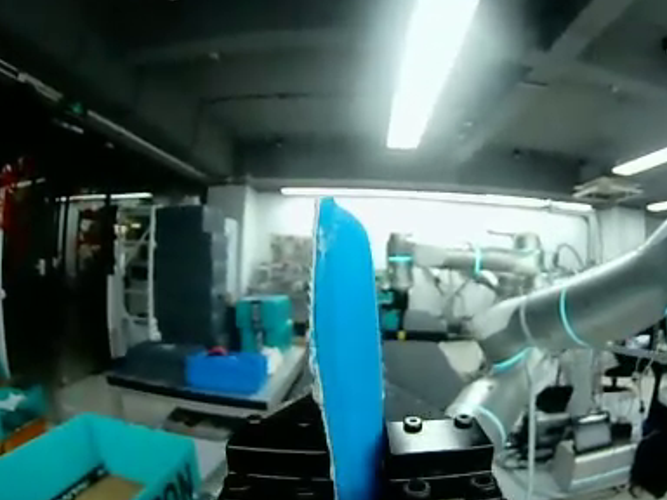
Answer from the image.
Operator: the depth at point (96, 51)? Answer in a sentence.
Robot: That's 2.41 metres.
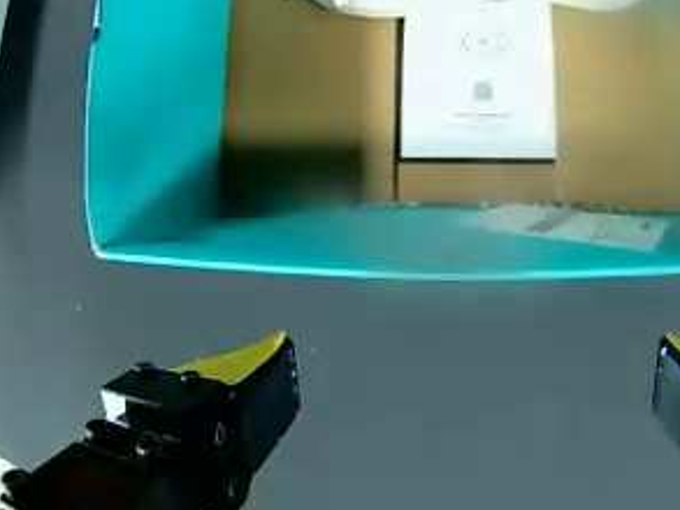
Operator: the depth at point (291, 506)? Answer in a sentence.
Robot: That's 0.43 metres.
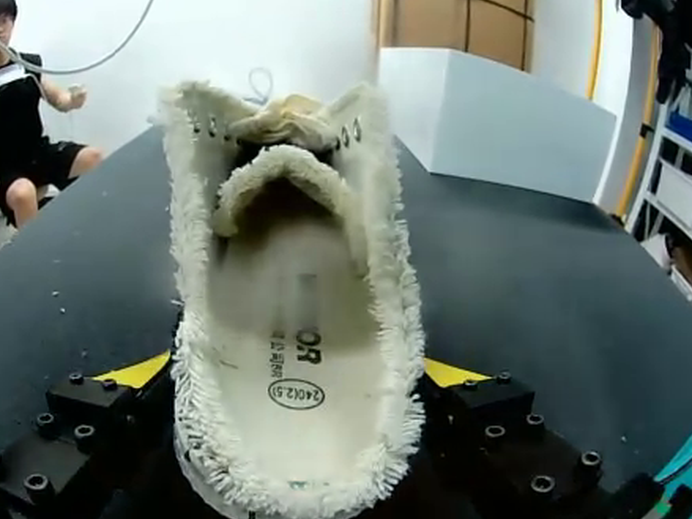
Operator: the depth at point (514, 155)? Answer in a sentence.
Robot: That's 0.35 metres.
